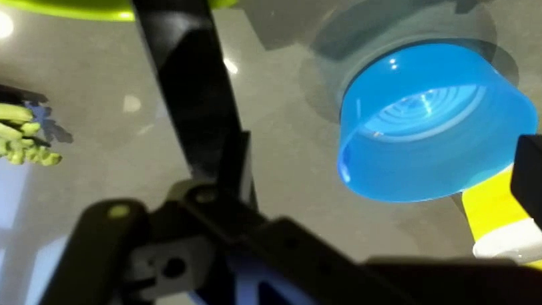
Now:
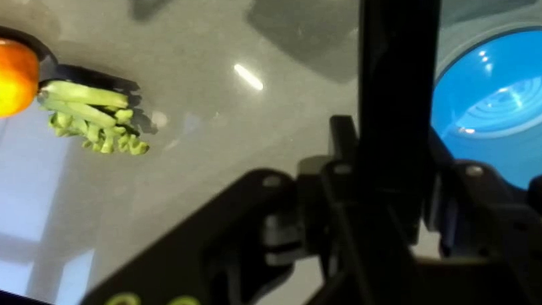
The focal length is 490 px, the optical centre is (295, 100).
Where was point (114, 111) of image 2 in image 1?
[20, 124]
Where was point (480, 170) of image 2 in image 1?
on the gripper
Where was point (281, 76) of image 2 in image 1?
hidden
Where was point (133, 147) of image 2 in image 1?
[43, 158]
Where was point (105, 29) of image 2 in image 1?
[4, 45]
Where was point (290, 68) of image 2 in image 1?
hidden
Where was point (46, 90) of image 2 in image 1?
out of view
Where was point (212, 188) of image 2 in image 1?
[139, 193]
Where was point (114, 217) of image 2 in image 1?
[42, 222]
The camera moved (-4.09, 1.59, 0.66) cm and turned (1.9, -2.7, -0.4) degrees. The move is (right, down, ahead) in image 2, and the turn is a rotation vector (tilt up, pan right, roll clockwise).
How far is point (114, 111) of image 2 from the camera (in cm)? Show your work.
In image 1: (20, 124)
Lens distortion: small
Corrected for the turn = (20, 124) rotated by (-1.9, 2.7, 0.4) degrees = (49, 138)
Parallax in x = 49 - 114 = -65 px
Pixels from centre = 49 - 295 = -246 px
Depth = (focal length * move right - pixels from centre * move ahead) / parallax = (490 * (-4.09) - (-246) * 0.66) / (-65) = (-2004.1 - (-162.36)) / (-65) = -1841.74 / (-65) = 28.3 cm
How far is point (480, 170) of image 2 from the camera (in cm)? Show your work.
In image 1: it moves with the camera, so can't triangulate
Estimated depth: about 12.8 cm
